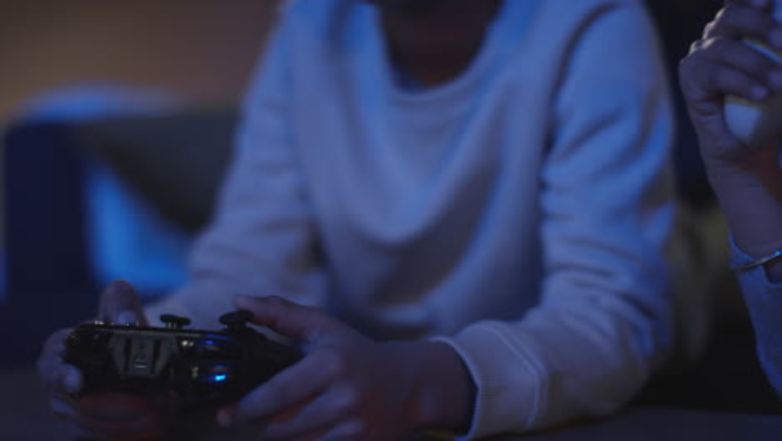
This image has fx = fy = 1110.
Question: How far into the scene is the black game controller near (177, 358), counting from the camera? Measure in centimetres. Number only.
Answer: 65.9

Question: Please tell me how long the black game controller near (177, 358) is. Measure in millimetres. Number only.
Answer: 140

